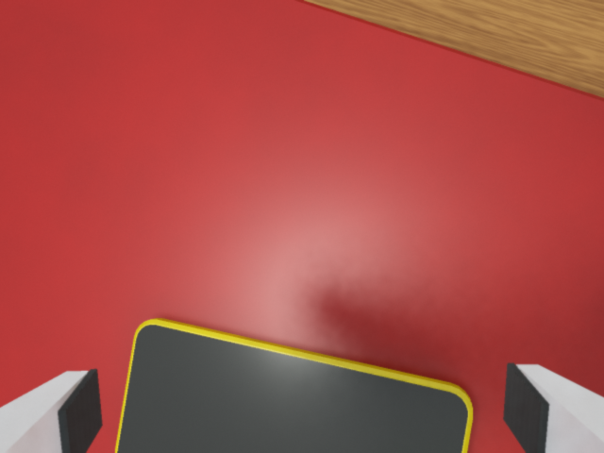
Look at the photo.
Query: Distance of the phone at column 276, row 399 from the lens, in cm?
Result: 23.2 cm
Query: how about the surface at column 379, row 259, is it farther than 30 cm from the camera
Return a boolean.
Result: false
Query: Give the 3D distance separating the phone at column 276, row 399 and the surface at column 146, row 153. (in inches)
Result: 5.0 in
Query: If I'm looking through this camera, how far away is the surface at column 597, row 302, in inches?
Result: 8.4 in
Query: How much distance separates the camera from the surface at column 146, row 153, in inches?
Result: 10.2 in
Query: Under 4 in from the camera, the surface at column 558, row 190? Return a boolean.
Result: false
